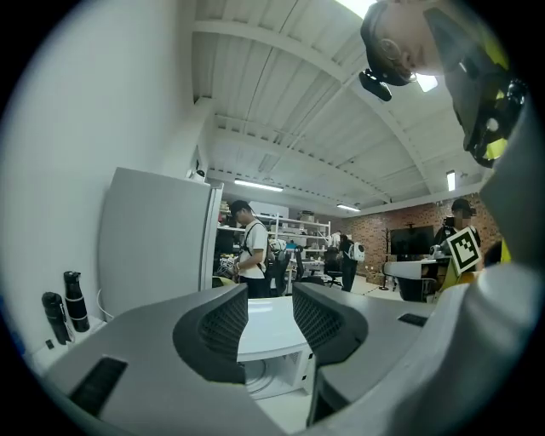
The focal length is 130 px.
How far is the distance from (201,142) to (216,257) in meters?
1.835

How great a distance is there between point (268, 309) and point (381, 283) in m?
4.734

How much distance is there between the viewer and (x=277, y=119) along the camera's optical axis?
1.669 m

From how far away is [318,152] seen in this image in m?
2.292

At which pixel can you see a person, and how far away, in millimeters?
(254, 251), 1225 millimeters

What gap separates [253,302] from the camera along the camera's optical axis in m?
0.444

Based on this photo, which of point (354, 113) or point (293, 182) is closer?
point (354, 113)

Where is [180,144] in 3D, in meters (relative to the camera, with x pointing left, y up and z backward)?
(0.962, 0.768, -1.060)

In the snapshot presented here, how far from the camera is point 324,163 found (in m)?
2.597

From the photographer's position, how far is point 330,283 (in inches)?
136.26

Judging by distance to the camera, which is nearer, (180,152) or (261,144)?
(180,152)

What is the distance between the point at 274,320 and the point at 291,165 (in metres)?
3.031

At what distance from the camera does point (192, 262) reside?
1.672ft

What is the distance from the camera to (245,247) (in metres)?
1.340

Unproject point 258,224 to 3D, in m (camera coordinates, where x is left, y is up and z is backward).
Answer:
(0.148, -0.065, -1.318)

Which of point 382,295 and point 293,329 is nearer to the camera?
point 293,329

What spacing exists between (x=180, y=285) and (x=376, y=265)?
5.576 metres

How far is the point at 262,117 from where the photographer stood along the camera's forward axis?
1.637 meters
